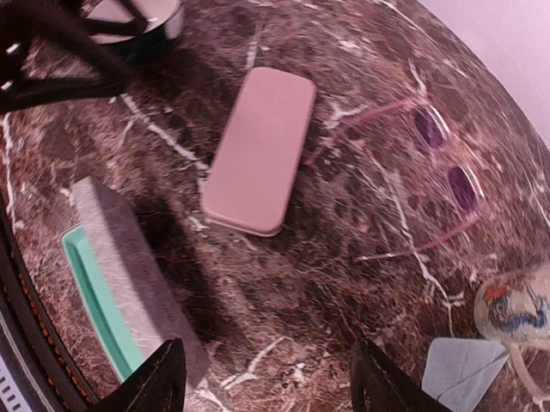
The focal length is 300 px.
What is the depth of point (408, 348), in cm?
24.3
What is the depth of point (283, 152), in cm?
25.1
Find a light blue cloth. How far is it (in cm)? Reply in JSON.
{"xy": [462, 366], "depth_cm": 23.9}
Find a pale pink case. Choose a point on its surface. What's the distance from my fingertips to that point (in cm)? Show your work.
Where the fingertips would meet: pixel (268, 356), depth ~ 9.4 cm
Pale pink case: pixel (254, 166), depth ~ 24.5 cm
Forward = object depth - fingertip depth = 24.5 - 9.4 = 15.1 cm
Right of the fingertips ~ -1.1 cm
Down from the fingertips ~ -8.5 cm
Distance = sqrt(forward**2 + right**2 + down**2) = sqrt(15.1**2 + (-1.1)**2 + (-8.5)**2) = 17.4 cm
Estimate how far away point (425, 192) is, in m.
0.290
